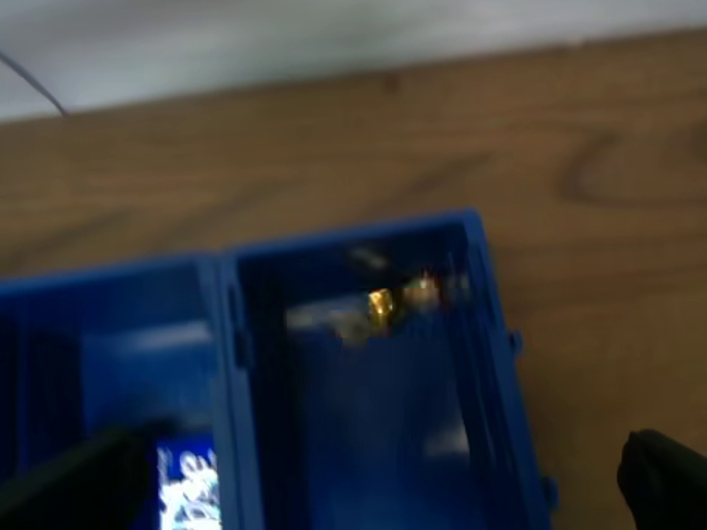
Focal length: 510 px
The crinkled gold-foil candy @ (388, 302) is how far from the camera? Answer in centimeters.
It's about 25.6 cm away.
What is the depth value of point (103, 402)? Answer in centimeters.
Depth: 25.0 cm.
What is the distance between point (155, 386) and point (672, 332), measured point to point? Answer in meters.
Straight line: 0.266 m.
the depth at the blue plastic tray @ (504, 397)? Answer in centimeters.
17.0 cm, roughly.
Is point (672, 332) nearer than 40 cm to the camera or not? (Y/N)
Y
